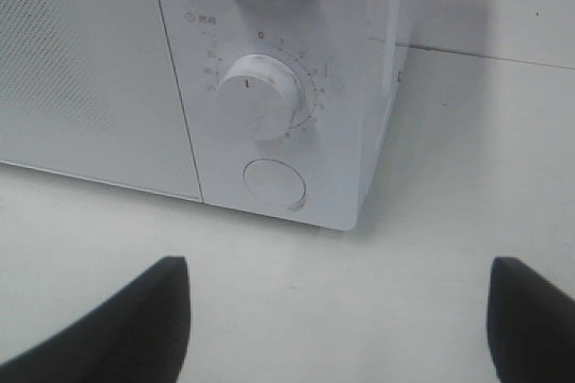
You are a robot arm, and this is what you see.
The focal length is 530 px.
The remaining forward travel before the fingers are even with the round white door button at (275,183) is 6.6 in.
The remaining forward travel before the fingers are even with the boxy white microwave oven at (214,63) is 5.8 in.
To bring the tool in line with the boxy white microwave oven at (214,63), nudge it left.
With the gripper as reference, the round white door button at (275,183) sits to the left.
